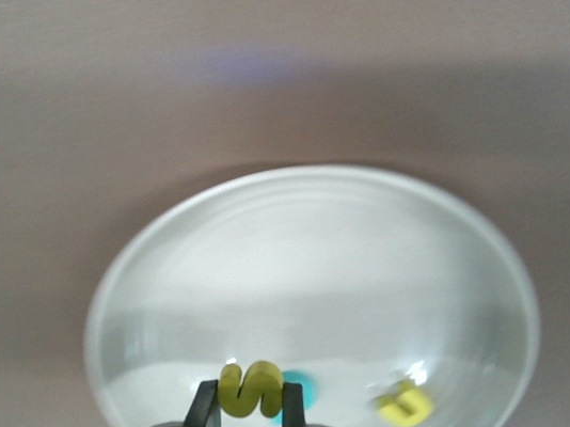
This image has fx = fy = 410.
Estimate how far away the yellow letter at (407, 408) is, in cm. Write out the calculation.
Real size ≈ 2.2 cm
Endpoints: (393, 394), (420, 422)
Size in pixels = √((420 − 393)² + (422 − 394)²) = 39 px
Depth = focal length × real size ÷ size in pixels = 410 × 2.2 ÷ 39 = 23.1 cm
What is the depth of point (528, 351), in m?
0.182
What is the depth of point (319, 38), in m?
0.148
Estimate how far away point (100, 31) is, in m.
0.148
